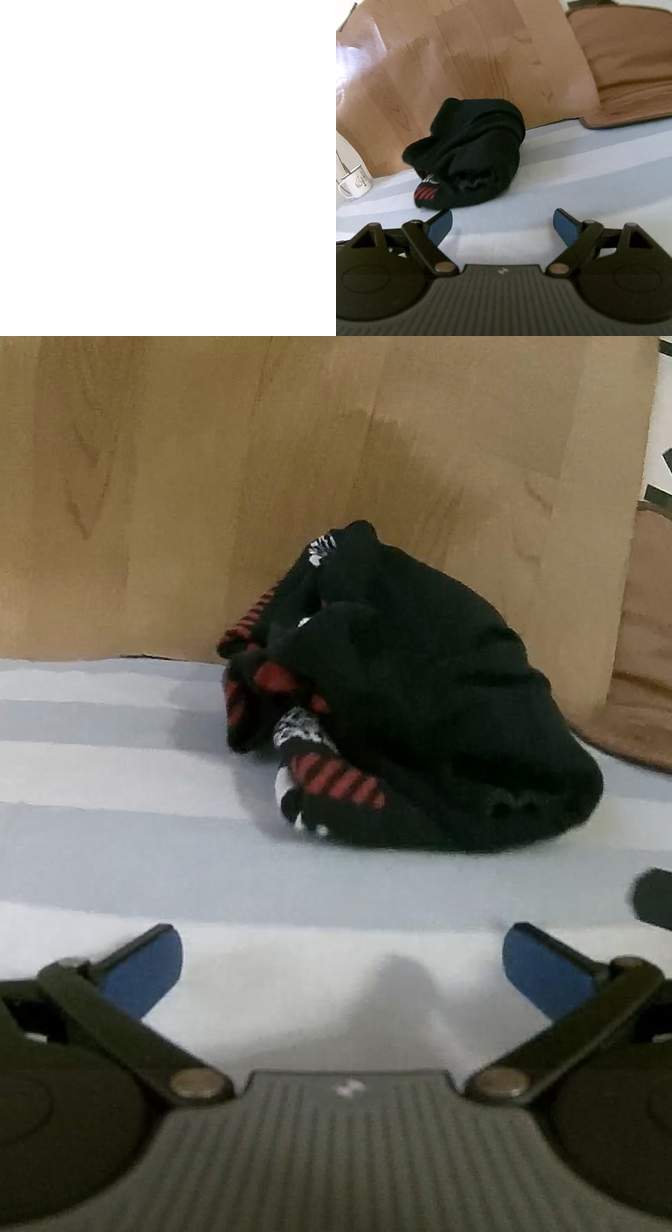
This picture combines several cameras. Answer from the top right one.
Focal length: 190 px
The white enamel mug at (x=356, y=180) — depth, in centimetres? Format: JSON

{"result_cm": 46.8}

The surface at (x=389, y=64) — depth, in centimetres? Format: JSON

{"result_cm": 36.9}

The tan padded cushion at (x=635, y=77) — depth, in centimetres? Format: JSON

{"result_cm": 31.1}

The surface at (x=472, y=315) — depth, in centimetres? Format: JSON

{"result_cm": 3.7}

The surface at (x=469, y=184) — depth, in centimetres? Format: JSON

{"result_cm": 22.7}

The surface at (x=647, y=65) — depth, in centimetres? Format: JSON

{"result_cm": 29.1}

